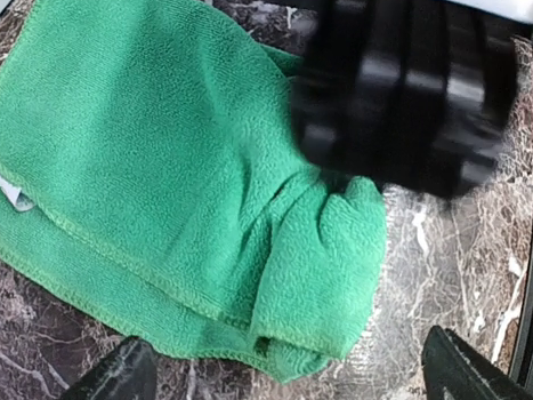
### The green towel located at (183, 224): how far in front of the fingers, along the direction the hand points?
~7.5 centimeters

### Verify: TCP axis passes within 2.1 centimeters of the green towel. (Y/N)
N

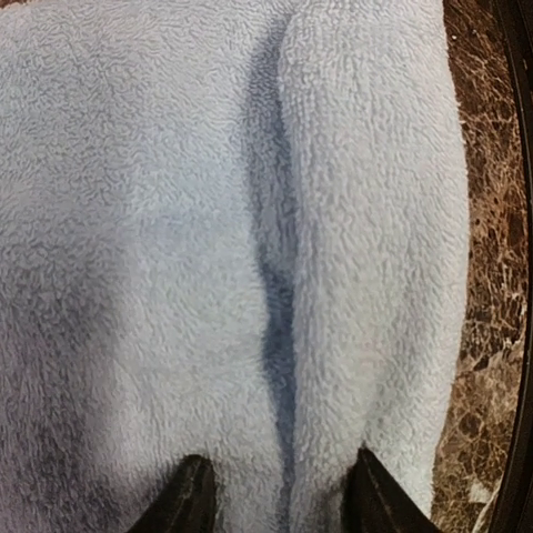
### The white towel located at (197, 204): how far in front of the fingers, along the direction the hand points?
~2.1 centimeters

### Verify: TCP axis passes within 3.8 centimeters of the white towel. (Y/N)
N

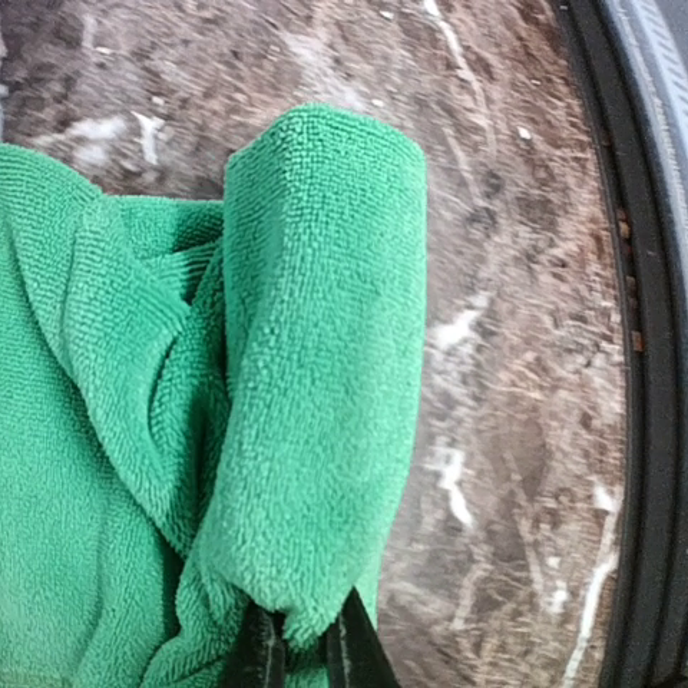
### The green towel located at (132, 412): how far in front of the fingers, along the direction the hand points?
~2.4 centimeters

